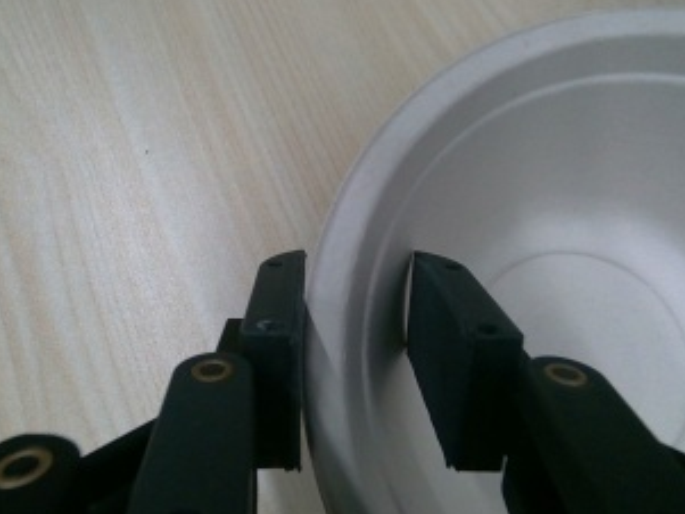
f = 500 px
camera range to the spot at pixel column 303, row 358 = 72 mm
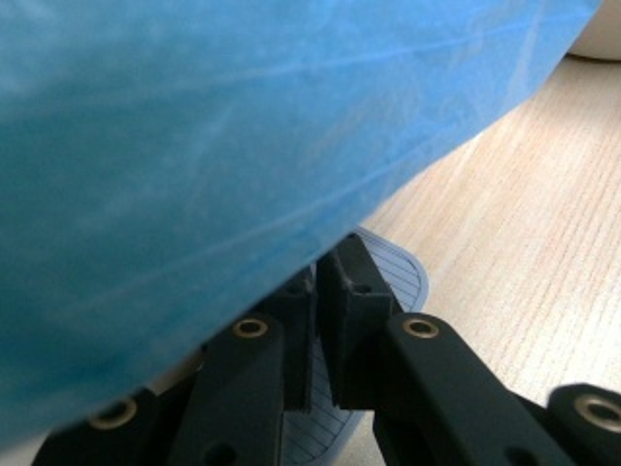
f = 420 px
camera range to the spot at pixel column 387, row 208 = 146 mm
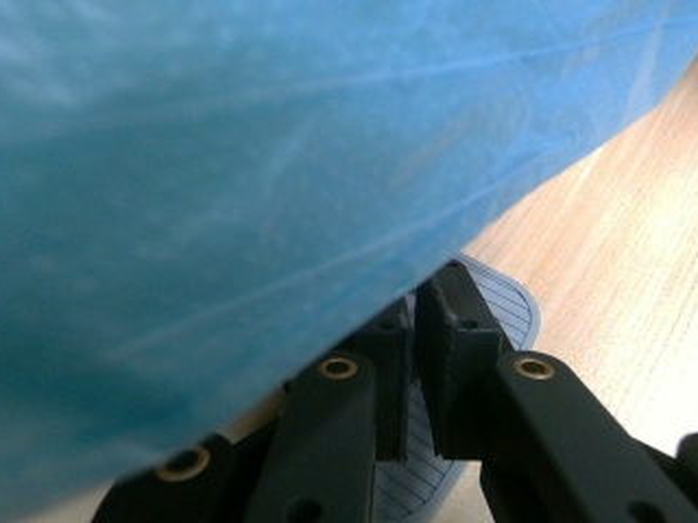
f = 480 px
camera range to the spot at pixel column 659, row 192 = 145 mm
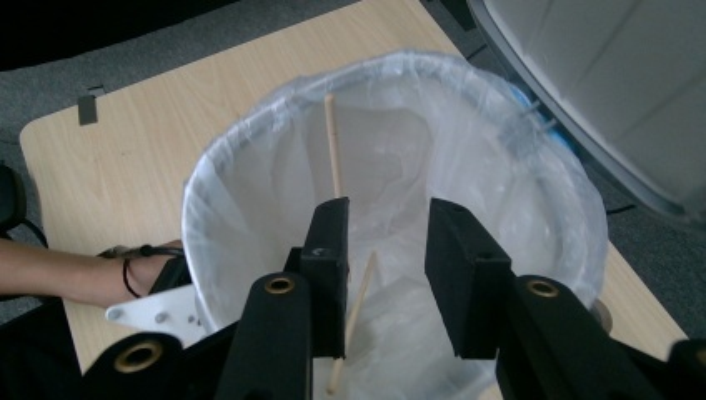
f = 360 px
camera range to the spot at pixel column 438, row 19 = 1470 mm
